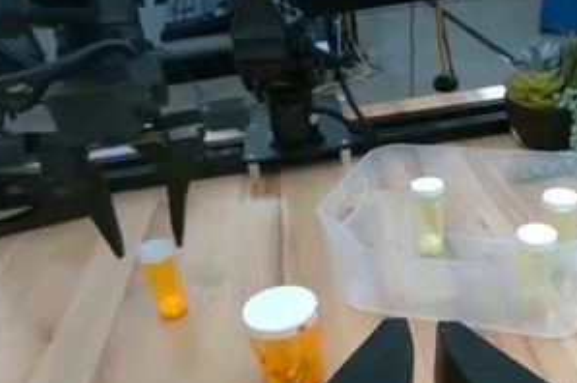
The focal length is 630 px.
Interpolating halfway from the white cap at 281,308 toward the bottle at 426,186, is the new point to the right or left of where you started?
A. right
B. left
A.

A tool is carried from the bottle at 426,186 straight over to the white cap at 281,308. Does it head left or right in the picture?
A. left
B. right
A.

